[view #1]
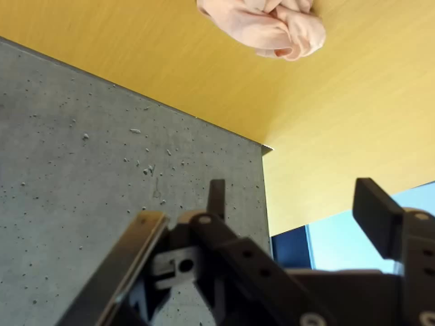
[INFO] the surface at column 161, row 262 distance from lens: 108 mm
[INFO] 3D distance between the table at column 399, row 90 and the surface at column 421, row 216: 486 mm
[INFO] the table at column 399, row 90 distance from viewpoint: 527 mm
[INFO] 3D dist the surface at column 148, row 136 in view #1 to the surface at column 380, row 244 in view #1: 441 mm
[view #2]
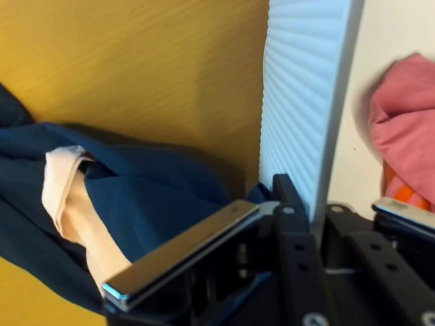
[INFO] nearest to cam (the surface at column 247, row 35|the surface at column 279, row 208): The surface at column 279, row 208
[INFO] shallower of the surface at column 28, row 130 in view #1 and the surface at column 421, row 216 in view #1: The surface at column 421, row 216 in view #1
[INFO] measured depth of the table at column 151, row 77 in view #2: 294 mm
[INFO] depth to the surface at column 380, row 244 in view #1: 129 mm
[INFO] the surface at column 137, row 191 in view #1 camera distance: 480 mm
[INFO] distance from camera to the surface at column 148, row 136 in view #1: 528 mm
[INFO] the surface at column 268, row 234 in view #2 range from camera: 123 mm
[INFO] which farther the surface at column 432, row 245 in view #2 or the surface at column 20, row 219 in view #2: The surface at column 20, row 219 in view #2
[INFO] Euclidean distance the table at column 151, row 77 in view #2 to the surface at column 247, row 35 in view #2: 90 mm
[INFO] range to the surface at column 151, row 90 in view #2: 298 mm
